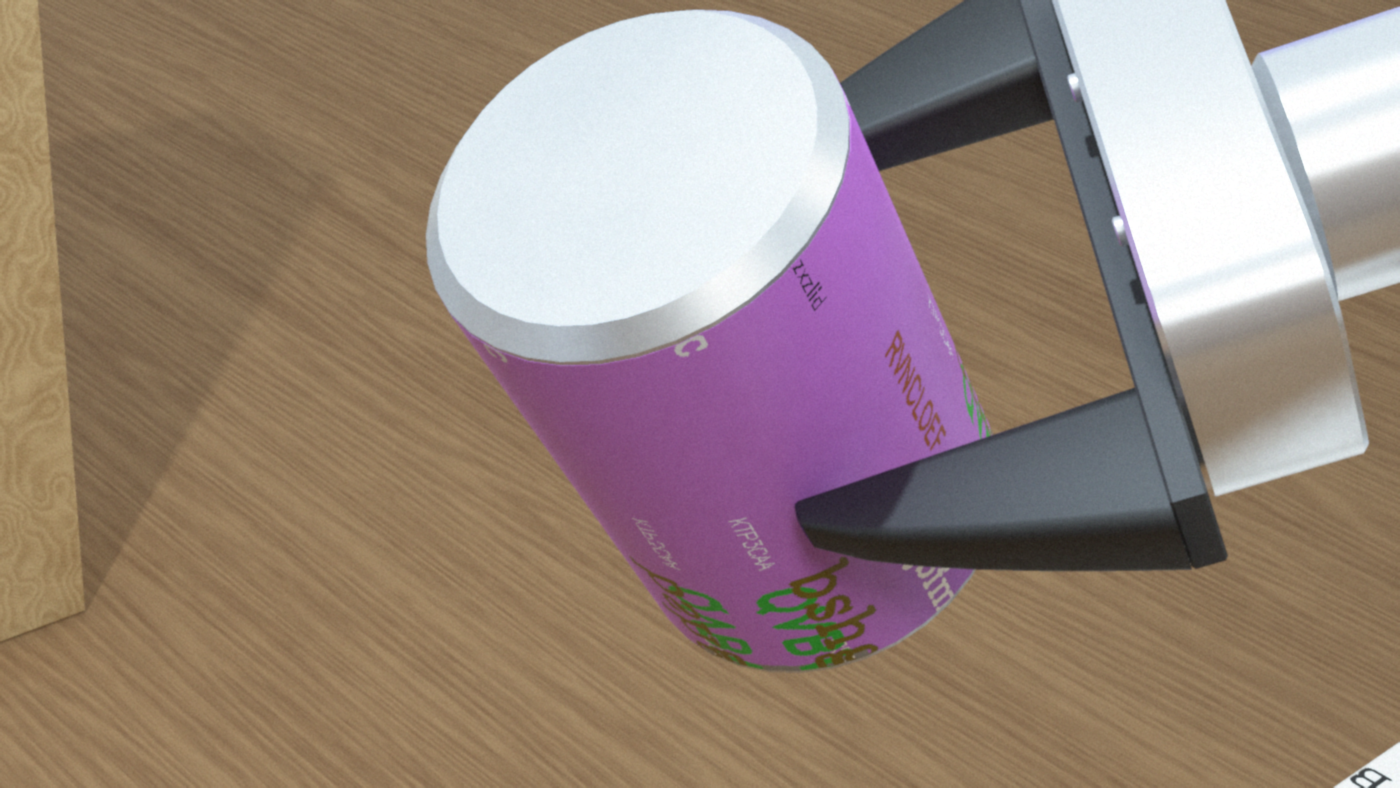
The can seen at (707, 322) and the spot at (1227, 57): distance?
About 0.100 meters.

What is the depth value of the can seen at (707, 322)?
About 0.339 meters.

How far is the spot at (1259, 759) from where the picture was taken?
About 2.034 meters.

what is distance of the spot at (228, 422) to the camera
About 2.462 meters.

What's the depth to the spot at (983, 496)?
About 0.358 meters.

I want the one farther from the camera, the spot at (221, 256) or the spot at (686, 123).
The spot at (221, 256).

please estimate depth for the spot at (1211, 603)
About 2.263 meters.

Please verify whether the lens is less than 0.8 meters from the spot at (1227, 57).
Yes.

